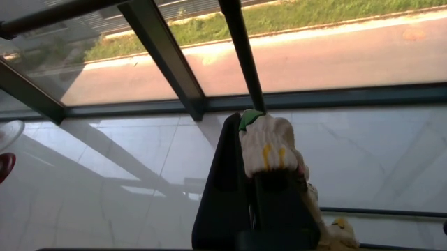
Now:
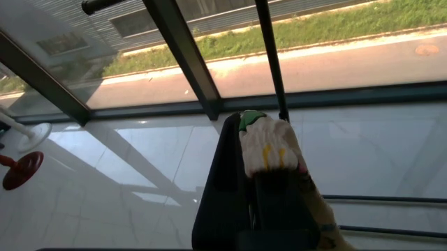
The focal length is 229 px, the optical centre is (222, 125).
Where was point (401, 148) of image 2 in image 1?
[385, 136]
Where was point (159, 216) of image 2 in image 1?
[147, 207]
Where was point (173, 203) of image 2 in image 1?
[160, 194]
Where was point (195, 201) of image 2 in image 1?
[184, 193]
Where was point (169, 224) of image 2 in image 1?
[157, 215]
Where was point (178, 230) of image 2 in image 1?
[166, 221]
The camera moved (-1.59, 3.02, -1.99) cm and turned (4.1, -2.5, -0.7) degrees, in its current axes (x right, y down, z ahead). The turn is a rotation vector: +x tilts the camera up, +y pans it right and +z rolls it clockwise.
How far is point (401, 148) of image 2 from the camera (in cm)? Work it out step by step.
Match in image 1: (385, 136)
Lens distortion: small
Without the rotation = (385, 136) rotated by (-4.1, 2.5, 0.7) degrees = (401, 155)
Parallax in y = 155 − 148 = 7 px, too small to triangulate
Depth ≈ 95.4 cm
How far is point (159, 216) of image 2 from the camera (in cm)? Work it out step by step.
Match in image 1: (147, 207)
Lens distortion: small
Without the rotation = (147, 207) rotated by (-4.1, 2.5, 0.7) degrees = (155, 224)
Parallax in y = 224 − 216 = 8 px, too small to triangulate
Depth ≈ 110.4 cm
